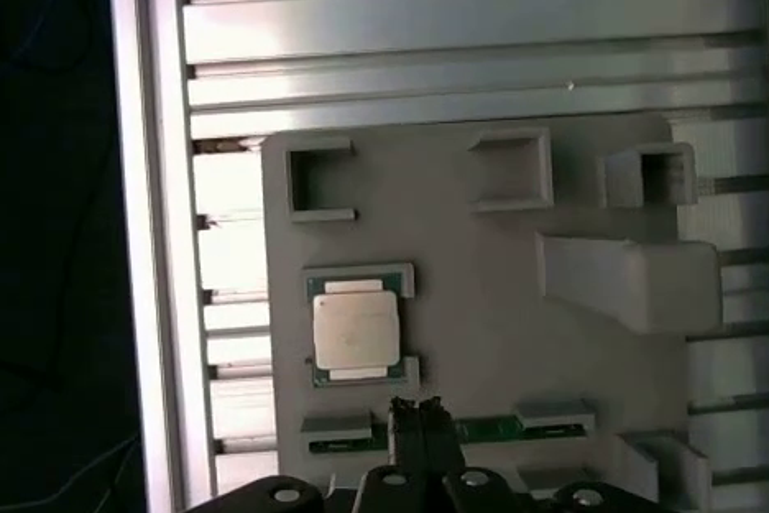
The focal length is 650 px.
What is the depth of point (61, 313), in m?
1.15
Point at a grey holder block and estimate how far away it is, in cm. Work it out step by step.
Position in the image: (659, 286)
Opposite edges: (626, 326), (631, 243)
Size in the image = √((631 − 626)² + (326 − 243)²) = 83 px
Actual size ≈ 2.7 cm
Depth = focal length × actual size ÷ size in the image = 650 × 2.7 ÷ 83 = 21.1 cm
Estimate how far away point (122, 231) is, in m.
1.15
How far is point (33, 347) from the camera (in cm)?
114.8
